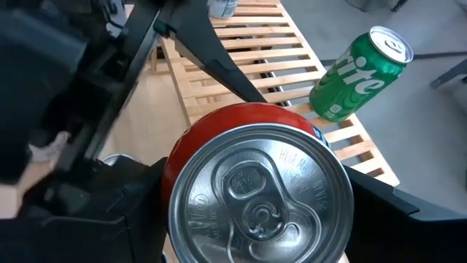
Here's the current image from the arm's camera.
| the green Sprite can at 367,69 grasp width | 61 mm |
